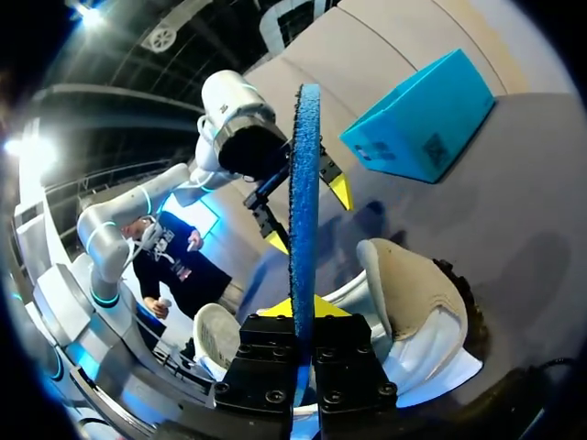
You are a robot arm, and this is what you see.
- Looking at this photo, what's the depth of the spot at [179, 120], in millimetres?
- Estimated at 3760 mm.
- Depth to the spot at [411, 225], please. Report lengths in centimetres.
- Its depth is about 24.8 cm.
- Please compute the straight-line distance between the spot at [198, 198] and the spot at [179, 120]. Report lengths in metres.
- They're about 5.134 m apart.
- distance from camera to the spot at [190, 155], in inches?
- Looks like 179.8 in.
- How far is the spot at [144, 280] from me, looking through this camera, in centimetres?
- The spot at [144, 280] sits about 81.9 cm away.
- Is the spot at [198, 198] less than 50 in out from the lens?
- Yes
